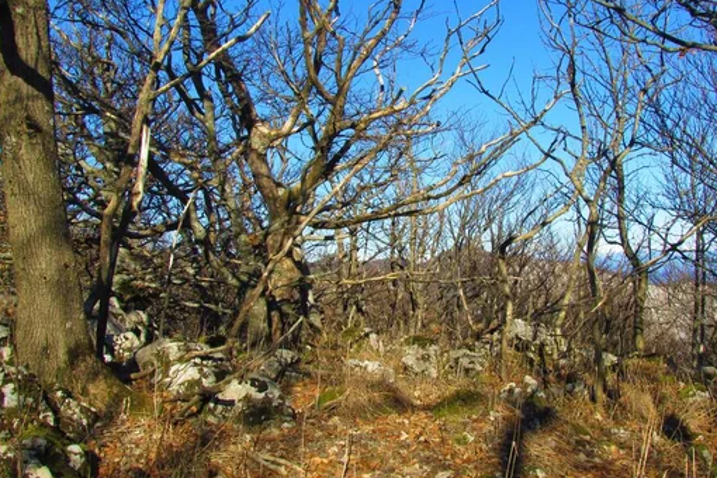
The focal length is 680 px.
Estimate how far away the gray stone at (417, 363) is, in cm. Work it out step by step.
Edges: (400, 361), (437, 361)
Real size ≈ 33.4 cm
Apparent size = 437 - 400 = 37 px
Depth = focal length * real size / apparent size = 680 * 33.4 / 37 = 613.8 cm
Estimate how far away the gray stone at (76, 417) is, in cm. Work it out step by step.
Edges: (47, 395), (93, 427)
Real size ≈ 34.3 cm
Apparent size = sqrt((93 - 47)^2 + (427 - 395)^2) = 56 px
Depth = focal length * real size / apparent size = 680 * 34.3 / 56 = 416.5 cm
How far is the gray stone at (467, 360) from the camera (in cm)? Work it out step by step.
Edges: (448, 362), (486, 362)
Real size ≈ 35.2 cm
Apparent size = 486 - 448 = 38 px
Depth = focal length * real size / apparent size = 680 * 35.2 / 38 = 629.9 cm
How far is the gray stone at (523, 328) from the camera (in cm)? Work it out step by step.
Edges: (521, 318), (521, 341)
Real size ≈ 22.2 cm
Apparent size = 341 - 318 = 23 px
Depth = focal length * real size / apparent size = 680 * 22.2 / 23 = 656.3 cm
